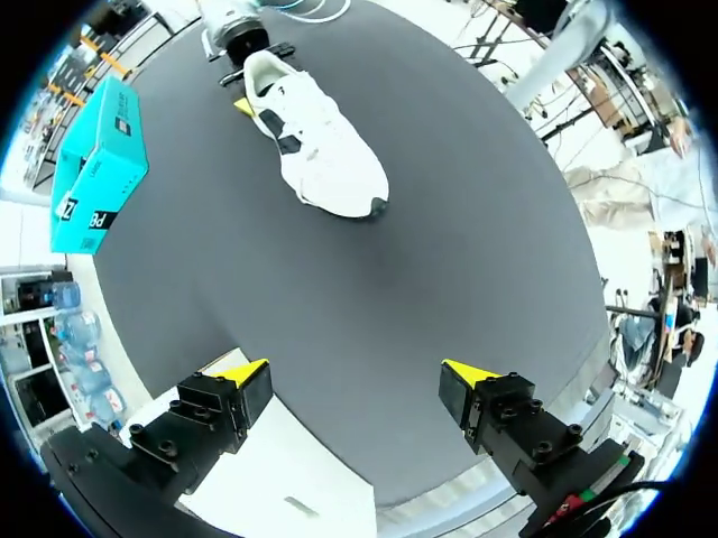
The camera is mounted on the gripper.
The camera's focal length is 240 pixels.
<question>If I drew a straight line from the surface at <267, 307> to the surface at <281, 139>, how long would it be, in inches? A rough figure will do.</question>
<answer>Just about 9 inches.</answer>
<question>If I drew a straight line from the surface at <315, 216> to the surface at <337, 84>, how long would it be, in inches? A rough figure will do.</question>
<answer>Just about 10 inches.</answer>
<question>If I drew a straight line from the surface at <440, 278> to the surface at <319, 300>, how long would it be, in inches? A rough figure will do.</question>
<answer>Just about 7 inches.</answer>
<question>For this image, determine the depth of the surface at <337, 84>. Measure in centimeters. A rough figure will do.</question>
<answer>Close to 31 centimeters.</answer>
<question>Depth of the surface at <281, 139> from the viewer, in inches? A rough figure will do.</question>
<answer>Estimated at 10 inches.</answer>
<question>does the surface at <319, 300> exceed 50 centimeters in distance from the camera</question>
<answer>no</answer>
